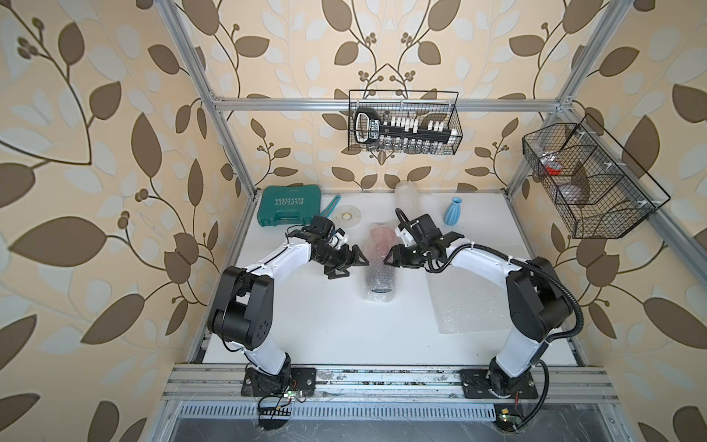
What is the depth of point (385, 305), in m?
0.90
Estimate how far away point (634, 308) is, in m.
0.68
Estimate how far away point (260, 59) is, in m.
0.84
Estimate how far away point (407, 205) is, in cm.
108.0
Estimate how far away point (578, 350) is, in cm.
85.7
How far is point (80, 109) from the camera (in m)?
0.53
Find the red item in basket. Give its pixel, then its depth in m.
(554, 172), 0.830 m
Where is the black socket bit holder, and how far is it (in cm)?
(369, 126), 85.7 cm
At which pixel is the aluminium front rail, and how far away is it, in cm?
(181, 382), 77.1 cm
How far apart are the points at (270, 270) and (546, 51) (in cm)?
99.2
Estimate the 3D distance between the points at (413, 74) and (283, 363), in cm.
91.5
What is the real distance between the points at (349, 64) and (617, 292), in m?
1.01
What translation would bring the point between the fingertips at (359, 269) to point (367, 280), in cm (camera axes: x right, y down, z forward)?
2.7, 3.1, -1.9
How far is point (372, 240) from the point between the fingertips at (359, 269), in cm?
13.3
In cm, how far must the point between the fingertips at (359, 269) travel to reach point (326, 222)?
20.4
